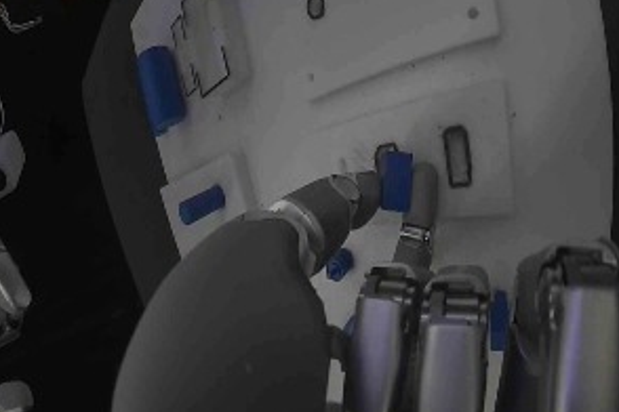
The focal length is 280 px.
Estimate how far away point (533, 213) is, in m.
0.12
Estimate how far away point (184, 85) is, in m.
0.22
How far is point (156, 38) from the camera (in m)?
0.23
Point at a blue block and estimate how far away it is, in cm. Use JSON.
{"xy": [156, 72], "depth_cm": 20.7}
